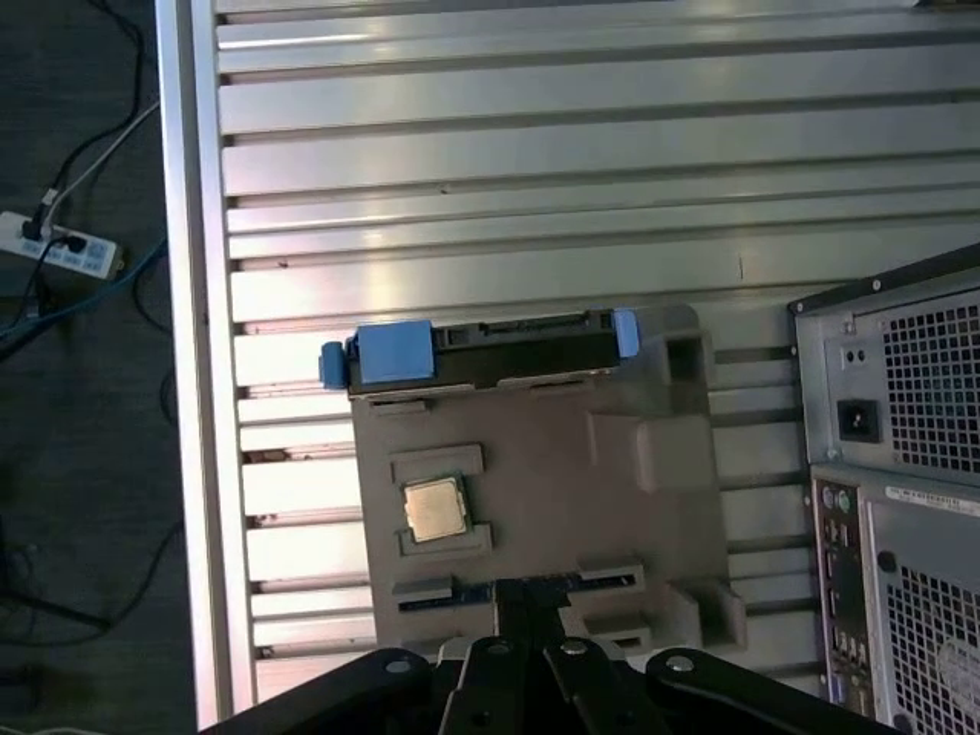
measured depth of the processor chip at (434, 501): 14 inches
